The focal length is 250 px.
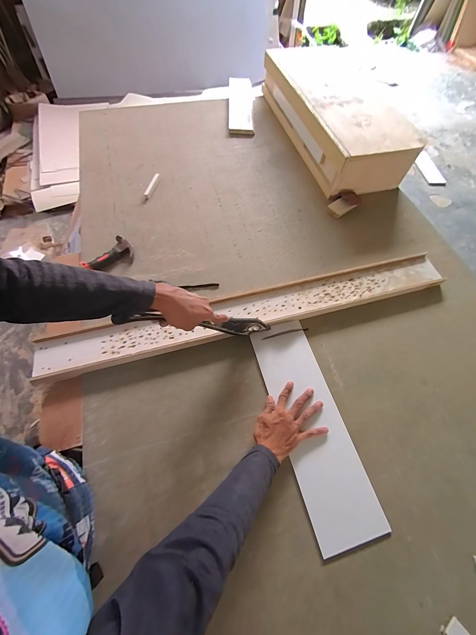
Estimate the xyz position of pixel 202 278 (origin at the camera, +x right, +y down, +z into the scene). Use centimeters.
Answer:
(-10.8, -12.0, 76.8)

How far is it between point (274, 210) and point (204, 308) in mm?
623

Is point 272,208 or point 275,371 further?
point 272,208

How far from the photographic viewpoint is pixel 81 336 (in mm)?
646

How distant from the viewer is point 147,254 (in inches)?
31.54

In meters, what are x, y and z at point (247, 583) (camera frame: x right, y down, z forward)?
(0.016, 0.479, 0.454)

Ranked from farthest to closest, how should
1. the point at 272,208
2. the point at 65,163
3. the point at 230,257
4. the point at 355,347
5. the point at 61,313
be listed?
the point at 65,163 > the point at 272,208 > the point at 230,257 > the point at 355,347 > the point at 61,313

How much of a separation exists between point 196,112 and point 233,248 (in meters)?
0.830

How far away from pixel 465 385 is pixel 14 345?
1979mm

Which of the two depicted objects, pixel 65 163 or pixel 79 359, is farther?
pixel 65 163

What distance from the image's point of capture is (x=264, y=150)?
3.549 feet

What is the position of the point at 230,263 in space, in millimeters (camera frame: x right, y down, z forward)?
(-22, -170, 797)

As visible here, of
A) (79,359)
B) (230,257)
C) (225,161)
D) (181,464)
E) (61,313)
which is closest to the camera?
(61,313)

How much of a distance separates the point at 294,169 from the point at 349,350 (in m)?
0.803

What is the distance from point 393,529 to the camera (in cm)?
50.5

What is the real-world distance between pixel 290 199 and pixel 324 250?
256 mm

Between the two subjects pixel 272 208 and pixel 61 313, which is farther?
pixel 272 208

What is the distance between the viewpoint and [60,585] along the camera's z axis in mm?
249

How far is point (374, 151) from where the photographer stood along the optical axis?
0.831m

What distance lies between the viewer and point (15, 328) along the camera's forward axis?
1416mm

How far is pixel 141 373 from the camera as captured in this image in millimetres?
630

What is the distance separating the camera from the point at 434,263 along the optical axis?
2.699ft

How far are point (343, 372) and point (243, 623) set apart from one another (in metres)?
0.515
